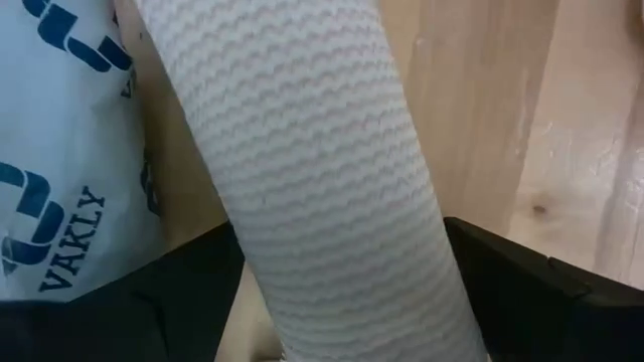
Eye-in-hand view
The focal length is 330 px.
Input: Tell me how far it is between the spot at <515, 78> and the bandage roll @ <313, 172>. Use inches. Number only.
Output: 3.1
Input: Does the camera see the spot at <515, 78> at a greater distance than the bandage roll @ <313, 172>? Reply YES or NO.
Output: YES
Input: Distance from camera to the spot at <596, 31>: does it exceed 2 inches? Reply YES or NO.
Output: YES
Input: Is the spot at <310, 82> less than 3.4 inches out from the lens? Reply YES or NO.
Output: YES
